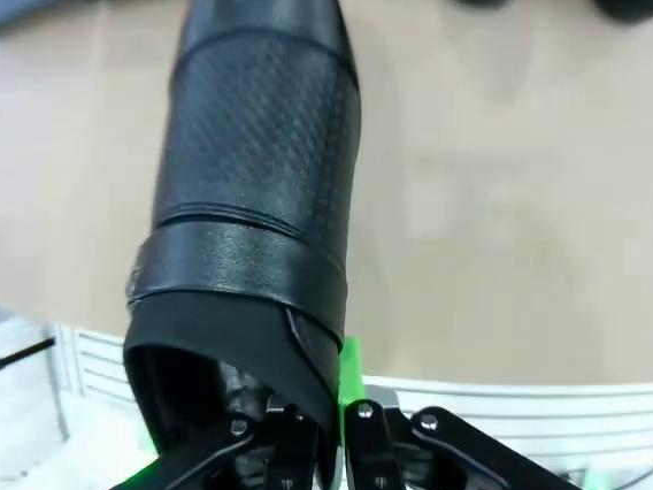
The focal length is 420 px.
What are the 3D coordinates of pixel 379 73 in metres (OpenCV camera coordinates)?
(0.041, -0.132, 0.300)

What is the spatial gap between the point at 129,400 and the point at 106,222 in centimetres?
34.2

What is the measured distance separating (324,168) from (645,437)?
0.598 metres

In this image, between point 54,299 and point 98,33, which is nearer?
point 98,33

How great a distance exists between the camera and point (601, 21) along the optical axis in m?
0.254

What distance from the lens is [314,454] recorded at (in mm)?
88

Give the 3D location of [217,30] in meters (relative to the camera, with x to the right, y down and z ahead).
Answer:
(-0.038, -0.074, 0.128)

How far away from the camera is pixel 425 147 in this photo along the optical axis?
0.988 ft

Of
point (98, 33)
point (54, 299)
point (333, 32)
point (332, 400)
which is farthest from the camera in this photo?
point (54, 299)

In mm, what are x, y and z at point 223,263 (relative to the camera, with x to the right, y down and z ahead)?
(-26, 5, 104)

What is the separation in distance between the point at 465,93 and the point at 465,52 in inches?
1.33

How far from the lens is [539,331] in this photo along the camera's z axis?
0.985ft

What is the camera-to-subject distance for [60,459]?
0.441m

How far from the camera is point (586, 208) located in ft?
0.920

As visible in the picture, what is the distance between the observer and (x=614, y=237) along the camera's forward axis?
0.911 ft

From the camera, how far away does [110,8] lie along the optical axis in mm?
338

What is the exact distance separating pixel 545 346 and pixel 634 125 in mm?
196

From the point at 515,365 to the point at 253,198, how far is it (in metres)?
0.285

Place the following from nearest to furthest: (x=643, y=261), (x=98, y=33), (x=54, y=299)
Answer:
(x=643, y=261), (x=98, y=33), (x=54, y=299)

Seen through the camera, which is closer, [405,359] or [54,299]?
[405,359]

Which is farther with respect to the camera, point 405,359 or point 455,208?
point 405,359

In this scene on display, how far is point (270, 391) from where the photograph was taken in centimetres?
10.9

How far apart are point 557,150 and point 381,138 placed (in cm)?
13.7
